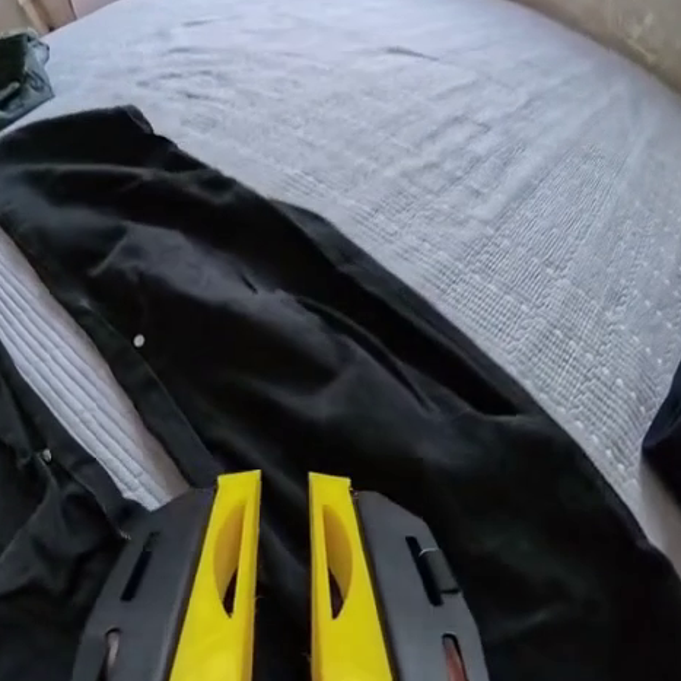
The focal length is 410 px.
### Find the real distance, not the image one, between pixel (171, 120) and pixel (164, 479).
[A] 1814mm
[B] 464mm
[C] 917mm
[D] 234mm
[B]

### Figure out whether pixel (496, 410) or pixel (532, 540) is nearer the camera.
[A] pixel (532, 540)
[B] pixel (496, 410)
[A]

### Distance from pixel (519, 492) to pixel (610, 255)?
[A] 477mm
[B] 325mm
[B]

